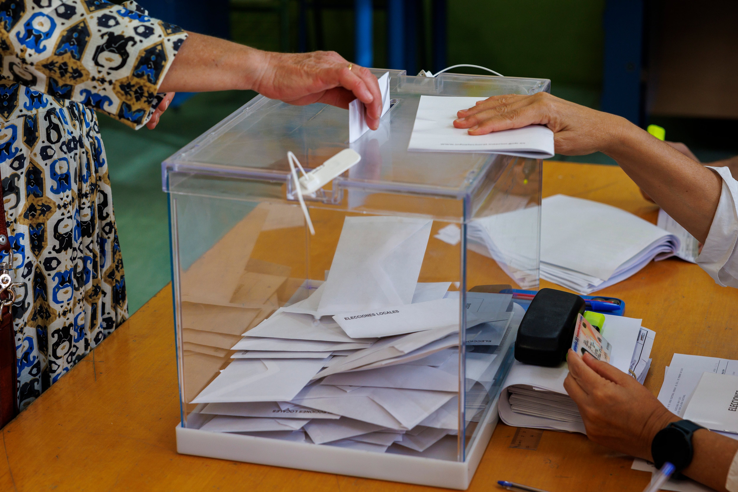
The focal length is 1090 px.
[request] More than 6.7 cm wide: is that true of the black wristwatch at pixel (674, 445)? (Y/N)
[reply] N
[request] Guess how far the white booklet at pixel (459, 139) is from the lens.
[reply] I'd estimate 103.3 cm.
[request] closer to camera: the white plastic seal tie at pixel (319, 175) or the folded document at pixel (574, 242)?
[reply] That would be the white plastic seal tie.
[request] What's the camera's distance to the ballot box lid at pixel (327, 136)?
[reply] Depth: 105.9 cm.
